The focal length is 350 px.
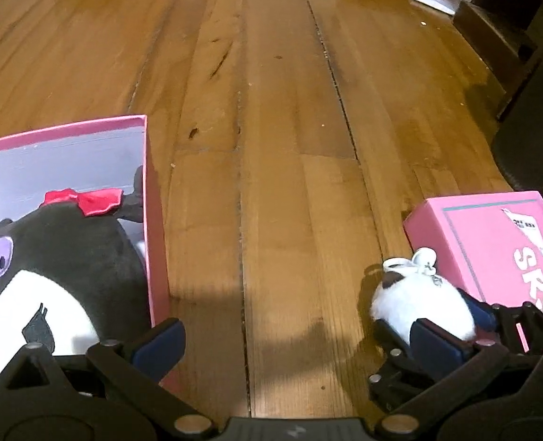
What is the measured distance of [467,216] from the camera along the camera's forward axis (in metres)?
0.295

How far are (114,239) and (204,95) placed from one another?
0.275m

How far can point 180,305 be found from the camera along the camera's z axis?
264 mm

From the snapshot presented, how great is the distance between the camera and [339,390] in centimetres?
24.5

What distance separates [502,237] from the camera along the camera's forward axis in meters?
0.288

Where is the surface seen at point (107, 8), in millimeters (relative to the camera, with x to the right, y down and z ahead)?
(-304, -390, 509)

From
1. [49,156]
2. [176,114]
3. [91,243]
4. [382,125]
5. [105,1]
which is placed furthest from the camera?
[105,1]

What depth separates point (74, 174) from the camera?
0.801 ft

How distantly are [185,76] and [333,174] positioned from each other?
0.226 metres

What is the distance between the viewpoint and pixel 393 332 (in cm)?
23.1

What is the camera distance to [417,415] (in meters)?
0.058

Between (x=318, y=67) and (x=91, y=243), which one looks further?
(x=318, y=67)

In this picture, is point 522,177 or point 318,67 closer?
point 522,177

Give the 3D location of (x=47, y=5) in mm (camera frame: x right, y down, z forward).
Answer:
(-468, -447, 514)

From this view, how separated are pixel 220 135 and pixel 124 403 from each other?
12.87 inches

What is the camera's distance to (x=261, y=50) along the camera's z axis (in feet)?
1.551
